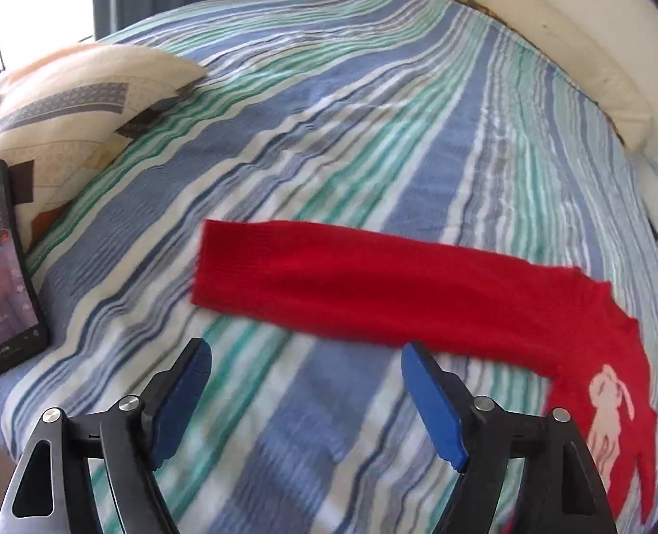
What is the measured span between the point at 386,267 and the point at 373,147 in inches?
6.38

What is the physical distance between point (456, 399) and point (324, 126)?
29.8 cm

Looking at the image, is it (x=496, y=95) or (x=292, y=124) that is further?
(x=496, y=95)

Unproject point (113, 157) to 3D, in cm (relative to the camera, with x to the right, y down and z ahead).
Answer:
(-19.4, -10.0, 20.3)

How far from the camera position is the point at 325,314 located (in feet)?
0.612

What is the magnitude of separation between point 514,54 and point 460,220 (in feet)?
4.077

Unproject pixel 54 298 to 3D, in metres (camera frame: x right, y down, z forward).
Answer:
(-0.187, 0.023, 0.138)

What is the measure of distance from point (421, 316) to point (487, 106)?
22.62 inches

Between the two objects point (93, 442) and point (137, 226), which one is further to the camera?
point (137, 226)

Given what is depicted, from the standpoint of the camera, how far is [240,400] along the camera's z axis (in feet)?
0.499

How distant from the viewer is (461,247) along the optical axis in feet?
0.809

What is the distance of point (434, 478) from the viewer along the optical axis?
0.153 meters

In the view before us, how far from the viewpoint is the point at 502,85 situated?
0.711 meters

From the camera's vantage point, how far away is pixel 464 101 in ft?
1.546

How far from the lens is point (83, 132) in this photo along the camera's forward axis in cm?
16.1

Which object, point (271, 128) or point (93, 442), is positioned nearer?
point (93, 442)

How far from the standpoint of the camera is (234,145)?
0.246 meters

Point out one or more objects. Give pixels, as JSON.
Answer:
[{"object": "patterned pillow", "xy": [68, 110]}]
